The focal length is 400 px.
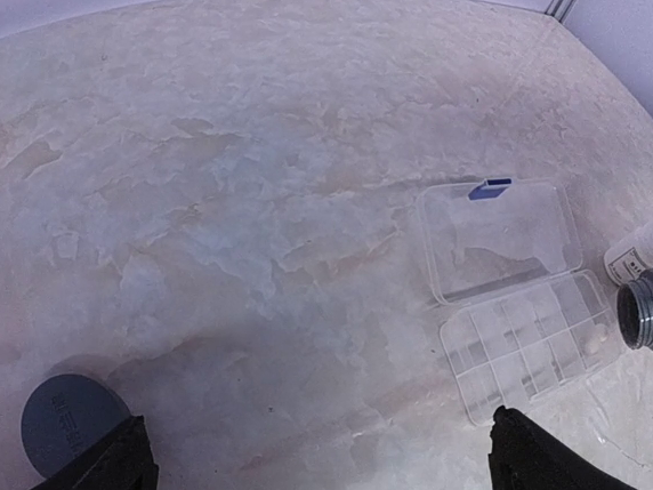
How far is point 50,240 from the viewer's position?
189mm

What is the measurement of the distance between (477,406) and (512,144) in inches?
8.92

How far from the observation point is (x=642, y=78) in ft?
1.709

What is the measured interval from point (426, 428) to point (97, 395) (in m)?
0.155

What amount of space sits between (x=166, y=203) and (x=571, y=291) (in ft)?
0.896

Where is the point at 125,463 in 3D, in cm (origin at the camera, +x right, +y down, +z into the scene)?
(-4.7, 5.2, 7.8)

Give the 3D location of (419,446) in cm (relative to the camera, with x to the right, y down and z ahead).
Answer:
(4.6, 9.9, 17.8)

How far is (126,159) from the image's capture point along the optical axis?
0.226 meters

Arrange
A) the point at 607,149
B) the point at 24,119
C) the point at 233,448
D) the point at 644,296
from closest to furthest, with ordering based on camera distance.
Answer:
the point at 233,448, the point at 644,296, the point at 24,119, the point at 607,149

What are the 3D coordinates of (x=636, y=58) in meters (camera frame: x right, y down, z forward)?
(0.557, -0.329, 0.517)

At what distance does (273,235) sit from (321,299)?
45 millimetres

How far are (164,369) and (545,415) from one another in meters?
0.209

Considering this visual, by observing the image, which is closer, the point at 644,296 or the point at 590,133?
the point at 644,296

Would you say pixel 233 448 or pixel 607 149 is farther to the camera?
pixel 607 149

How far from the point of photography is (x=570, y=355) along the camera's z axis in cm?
22.2

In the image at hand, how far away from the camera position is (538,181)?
301 mm

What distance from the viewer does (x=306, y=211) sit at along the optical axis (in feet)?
0.768

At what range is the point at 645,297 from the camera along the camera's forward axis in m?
0.186

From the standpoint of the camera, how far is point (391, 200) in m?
0.253

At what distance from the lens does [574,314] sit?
0.240 metres

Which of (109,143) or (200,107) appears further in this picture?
(200,107)

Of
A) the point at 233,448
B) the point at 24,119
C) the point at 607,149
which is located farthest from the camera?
the point at 607,149

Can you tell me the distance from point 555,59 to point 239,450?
22.71 inches
